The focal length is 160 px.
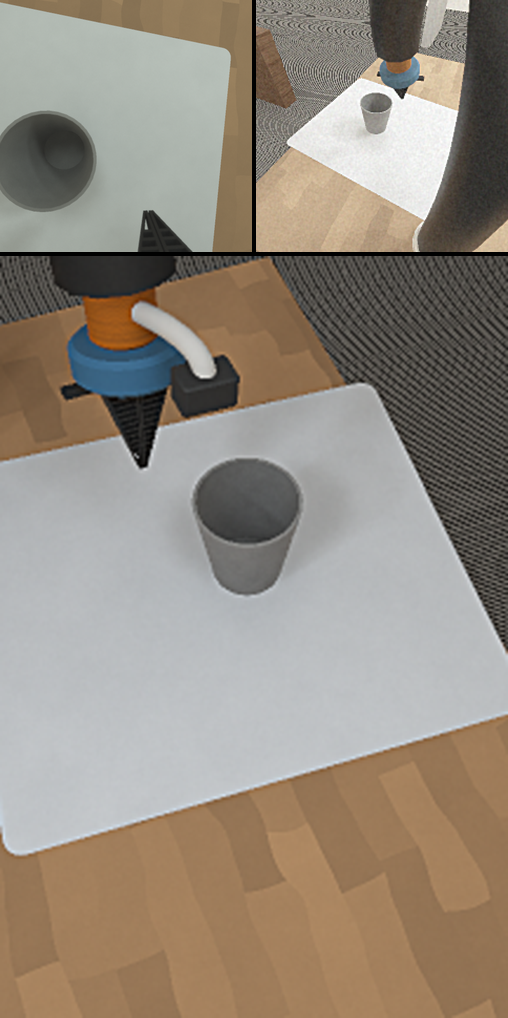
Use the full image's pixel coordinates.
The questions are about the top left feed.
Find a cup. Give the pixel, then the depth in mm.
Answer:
(44, 161), 216 mm

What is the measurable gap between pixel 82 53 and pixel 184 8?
0.19 meters

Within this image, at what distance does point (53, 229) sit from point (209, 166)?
0.26 m

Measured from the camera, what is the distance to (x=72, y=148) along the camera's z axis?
0.23 meters

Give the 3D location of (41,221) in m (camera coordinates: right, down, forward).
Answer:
(-0.124, 0.139, 0.224)

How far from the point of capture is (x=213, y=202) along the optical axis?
0.28 m

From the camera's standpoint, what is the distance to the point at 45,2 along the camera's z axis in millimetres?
237

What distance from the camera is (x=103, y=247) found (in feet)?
0.79

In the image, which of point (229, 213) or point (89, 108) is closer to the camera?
point (89, 108)

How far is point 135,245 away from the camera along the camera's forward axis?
9.85 inches

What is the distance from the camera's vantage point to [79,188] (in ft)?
0.50

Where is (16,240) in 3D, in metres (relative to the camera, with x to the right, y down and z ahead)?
(-0.155, 0.162, 0.216)

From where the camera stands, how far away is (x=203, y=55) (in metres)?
0.29

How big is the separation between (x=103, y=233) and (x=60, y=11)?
0.35 metres

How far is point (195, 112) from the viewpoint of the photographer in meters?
0.28

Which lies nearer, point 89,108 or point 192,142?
point 89,108

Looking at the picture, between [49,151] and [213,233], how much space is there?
29.2 centimetres
